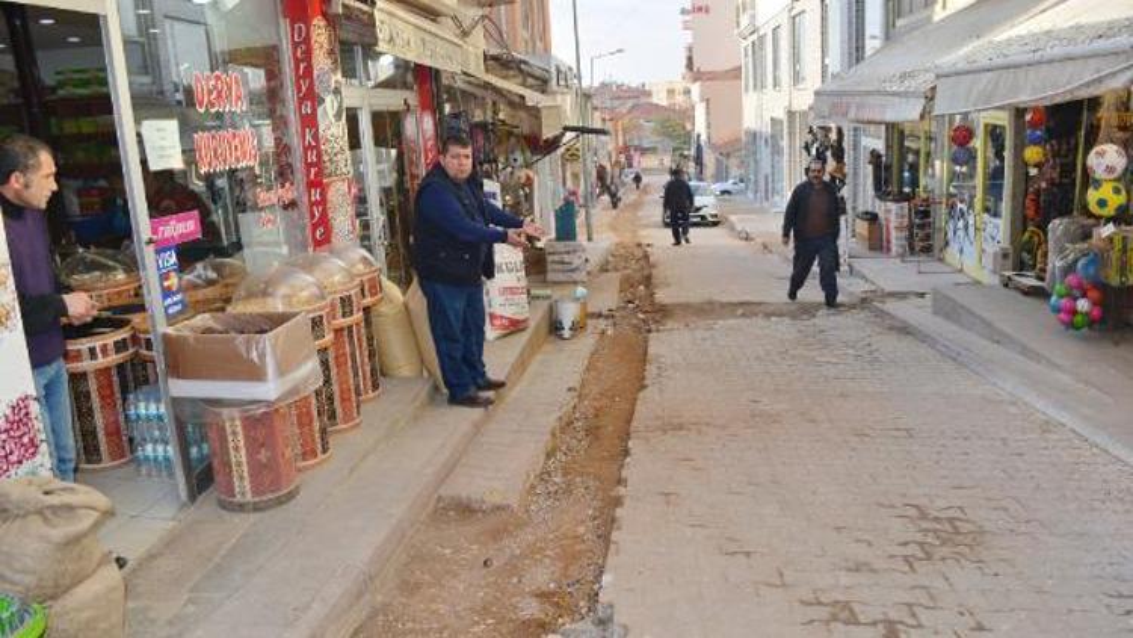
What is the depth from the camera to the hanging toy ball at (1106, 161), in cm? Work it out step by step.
Opposite edges: (1085, 161), (1128, 161)
Actual size across the line of sight: about 34.1 cm
Apparent size = 1128 - 1085 = 43 px
Focal length: about 950 px
Distance = focal length * actual size / apparent size = 950 * 34.1 / 43 = 753.4 cm
